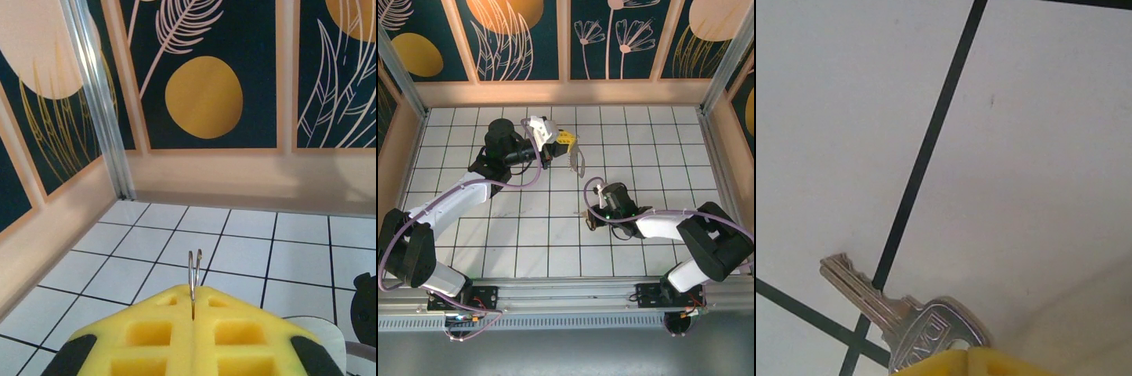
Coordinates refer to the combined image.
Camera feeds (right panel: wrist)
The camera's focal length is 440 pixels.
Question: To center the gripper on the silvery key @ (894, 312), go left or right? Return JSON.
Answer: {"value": "left"}

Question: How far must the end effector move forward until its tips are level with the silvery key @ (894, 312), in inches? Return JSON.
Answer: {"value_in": 0.8}

